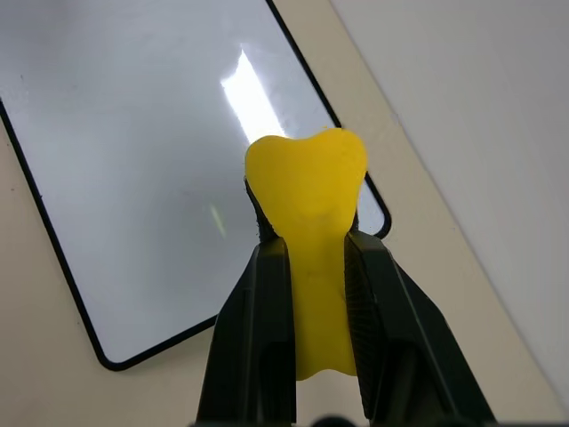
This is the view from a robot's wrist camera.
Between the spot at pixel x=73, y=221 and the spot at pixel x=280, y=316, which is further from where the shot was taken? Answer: Farther: the spot at pixel x=73, y=221
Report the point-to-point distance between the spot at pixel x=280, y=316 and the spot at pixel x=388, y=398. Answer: That's roughly 0.028 meters.
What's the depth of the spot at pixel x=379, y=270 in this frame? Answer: That's 0.073 meters.
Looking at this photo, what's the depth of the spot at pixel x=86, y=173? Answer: Somewhere near 0.217 meters.
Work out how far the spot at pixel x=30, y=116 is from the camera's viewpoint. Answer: It's 0.217 meters away.
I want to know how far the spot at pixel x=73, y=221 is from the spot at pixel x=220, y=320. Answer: ~0.187 meters
